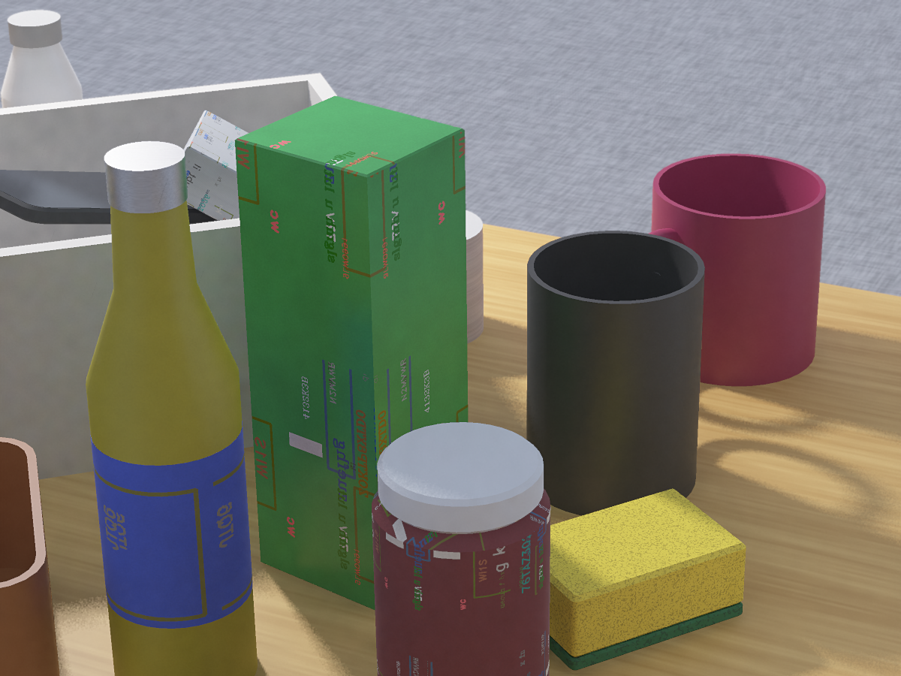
(1) please estimate depth for the jar at (462, 554)
A: 0.322 metres B: 0.509 metres C: 0.803 metres D: 0.204 metres
Solution: C: 0.803 metres
(2) Could you tell me how far apart the mug at (614, 366) and the point at (209, 227) really are?
A: 0.808 metres B: 0.206 metres C: 0.104 metres D: 0.408 metres
Solution: B: 0.206 metres
(3) What's the z-distance of the mug at (614, 366) from the camera?
A: 1.898 metres B: 0.980 metres
Solution: B: 0.980 metres
(4) Check whether the distance from the camera to the bottle at (167, 441) is below 2 metres.
A: Yes B: No
Solution: A: Yes
(5) Checking: how far is the box at (347, 319) from my camera right now?
A: 0.892 metres B: 0.234 metres C: 0.457 metres
Solution: A: 0.892 metres
(6) Guess how far the point at (644, 206) is from the lens.
A: 3.159 metres B: 9.063 metres C: 15.350 metres D: 5.351 metres
Solution: A: 3.159 metres
(7) Which object, the point at (82, 126) or the point at (278, 227), has more distance to the camera?
A: the point at (278, 227) B: the point at (82, 126)
Solution: B: the point at (82, 126)
(8) Tell me the distance between the box at (347, 319) and the bottle at (167, 441).
A: 0.047 metres B: 0.102 metres
Solution: B: 0.102 metres
